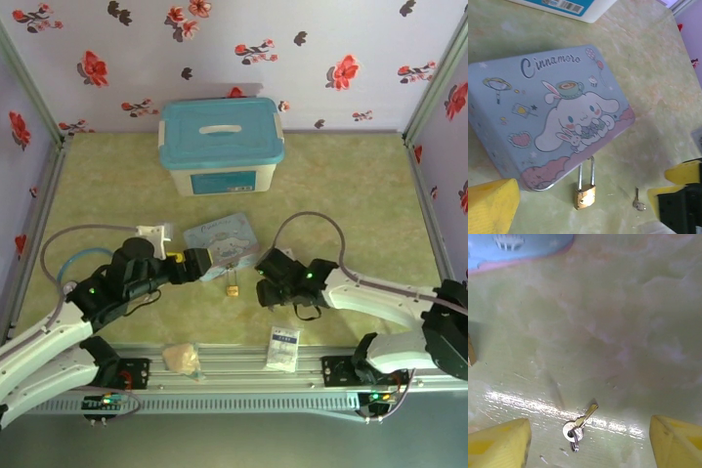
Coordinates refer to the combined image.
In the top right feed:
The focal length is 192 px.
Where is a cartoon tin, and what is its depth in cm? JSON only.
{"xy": [548, 117], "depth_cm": 19.4}
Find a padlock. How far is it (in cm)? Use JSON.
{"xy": [584, 195], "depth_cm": 25.1}
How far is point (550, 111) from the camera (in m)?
0.20
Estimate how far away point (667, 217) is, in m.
0.24
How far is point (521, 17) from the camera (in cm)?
30.3
